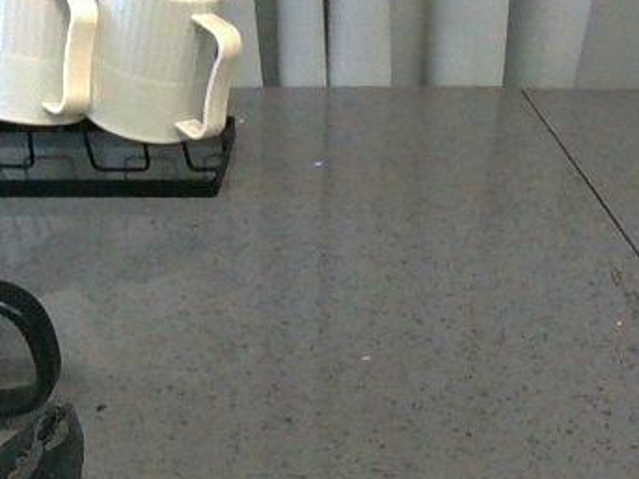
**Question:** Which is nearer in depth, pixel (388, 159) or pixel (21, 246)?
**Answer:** Pixel (21, 246)

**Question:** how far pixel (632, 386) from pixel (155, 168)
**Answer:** 14.3 in

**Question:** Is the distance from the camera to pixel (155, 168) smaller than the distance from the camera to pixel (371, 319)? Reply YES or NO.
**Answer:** NO

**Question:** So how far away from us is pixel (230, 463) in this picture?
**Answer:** 11.9 in

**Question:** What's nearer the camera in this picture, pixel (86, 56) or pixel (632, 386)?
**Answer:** Pixel (632, 386)

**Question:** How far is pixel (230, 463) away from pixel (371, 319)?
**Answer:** 4.8 in

